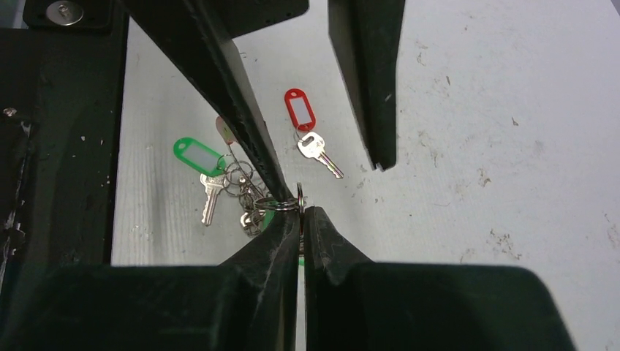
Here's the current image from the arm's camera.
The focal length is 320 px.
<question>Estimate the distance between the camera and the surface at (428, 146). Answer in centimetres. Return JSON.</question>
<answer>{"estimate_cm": 33.3}</answer>
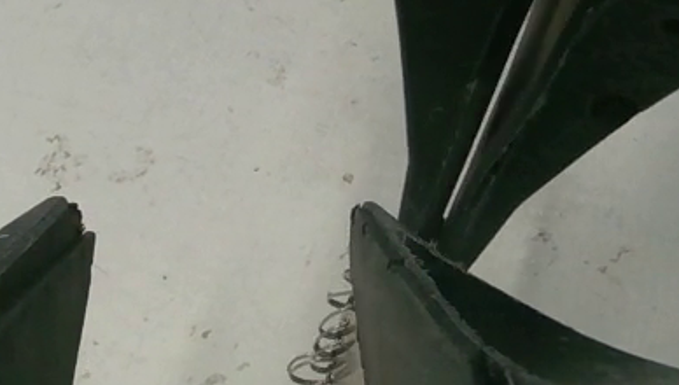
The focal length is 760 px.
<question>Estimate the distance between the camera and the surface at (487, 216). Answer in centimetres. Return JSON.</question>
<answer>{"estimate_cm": 17.8}</answer>
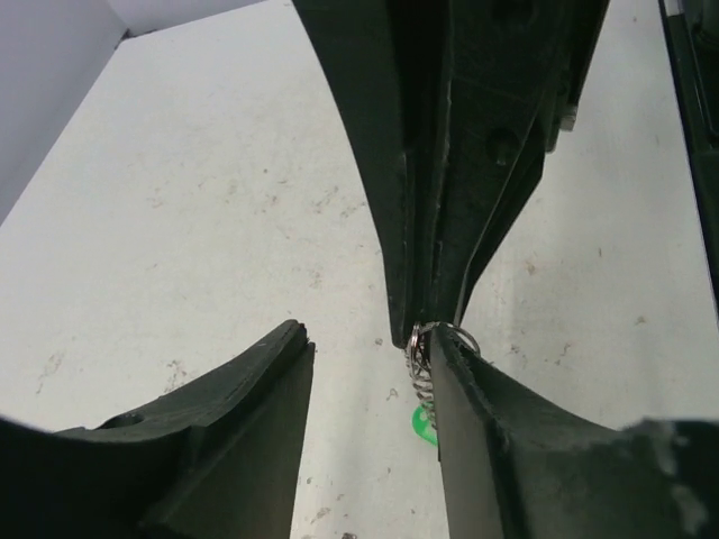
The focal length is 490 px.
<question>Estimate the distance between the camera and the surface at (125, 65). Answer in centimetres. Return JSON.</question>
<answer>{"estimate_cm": 70.9}</answer>
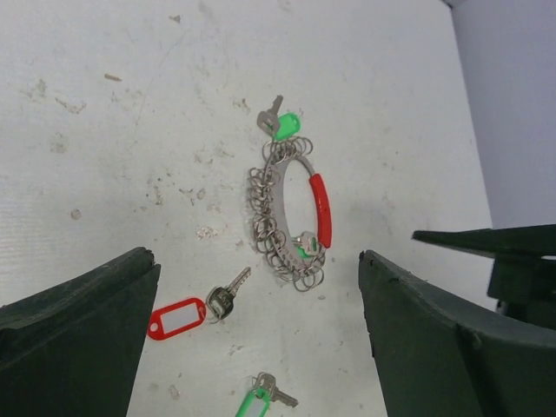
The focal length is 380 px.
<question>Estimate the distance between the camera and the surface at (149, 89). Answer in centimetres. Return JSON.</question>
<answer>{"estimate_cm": 30.3}</answer>
